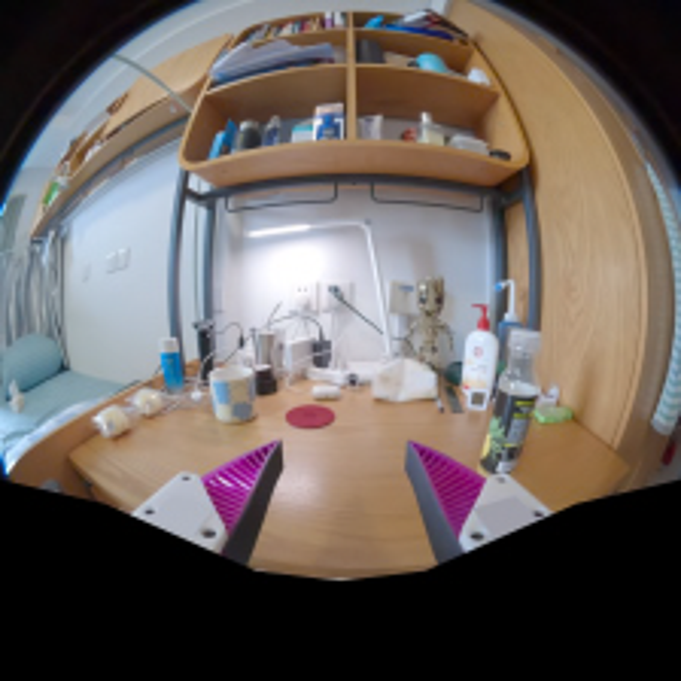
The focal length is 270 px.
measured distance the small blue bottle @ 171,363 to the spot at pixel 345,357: 46.5 cm
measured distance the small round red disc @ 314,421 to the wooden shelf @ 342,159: 53.2 cm
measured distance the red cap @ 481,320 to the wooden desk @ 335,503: 44.4 cm
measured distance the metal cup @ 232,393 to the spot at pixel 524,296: 70.4 cm
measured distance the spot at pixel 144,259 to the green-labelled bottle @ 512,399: 111.9 cm
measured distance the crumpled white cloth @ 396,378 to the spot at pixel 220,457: 36.3 cm
